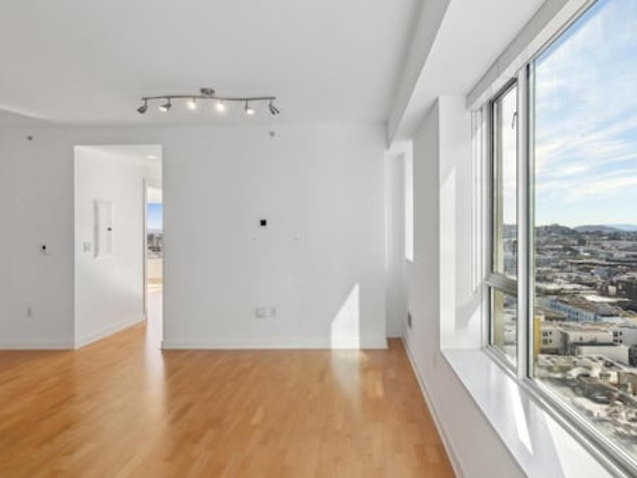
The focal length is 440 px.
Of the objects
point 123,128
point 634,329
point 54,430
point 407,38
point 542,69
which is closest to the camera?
point 634,329

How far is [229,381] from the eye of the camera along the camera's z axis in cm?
430

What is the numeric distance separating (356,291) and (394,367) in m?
1.08

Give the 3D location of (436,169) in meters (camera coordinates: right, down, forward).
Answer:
(0.85, -0.50, 3.09)

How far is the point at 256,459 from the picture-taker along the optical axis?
2837mm

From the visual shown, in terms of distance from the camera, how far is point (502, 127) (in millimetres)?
2627

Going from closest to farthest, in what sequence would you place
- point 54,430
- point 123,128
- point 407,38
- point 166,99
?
point 407,38 < point 54,430 < point 166,99 < point 123,128

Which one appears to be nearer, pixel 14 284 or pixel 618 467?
pixel 618 467

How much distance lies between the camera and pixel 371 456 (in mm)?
2801

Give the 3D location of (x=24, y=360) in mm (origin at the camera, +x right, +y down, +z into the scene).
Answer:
(-3252, 1347, 5218)

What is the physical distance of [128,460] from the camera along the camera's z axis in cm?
289

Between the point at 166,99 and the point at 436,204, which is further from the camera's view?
the point at 166,99

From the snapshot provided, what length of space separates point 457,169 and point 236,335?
3548 millimetres

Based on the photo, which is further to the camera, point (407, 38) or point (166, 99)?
point (166, 99)

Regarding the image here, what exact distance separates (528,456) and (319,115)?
4.08 m

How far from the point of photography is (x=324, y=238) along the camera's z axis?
5.34 metres

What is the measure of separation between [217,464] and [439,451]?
1.39 m

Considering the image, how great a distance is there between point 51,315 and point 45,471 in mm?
3341

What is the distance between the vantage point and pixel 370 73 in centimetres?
355

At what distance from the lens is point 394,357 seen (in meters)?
4.86

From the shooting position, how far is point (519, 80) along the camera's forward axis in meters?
2.20

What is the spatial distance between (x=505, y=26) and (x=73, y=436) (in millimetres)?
3696

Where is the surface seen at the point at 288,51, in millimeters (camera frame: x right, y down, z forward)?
(-204, -1341, 3136)
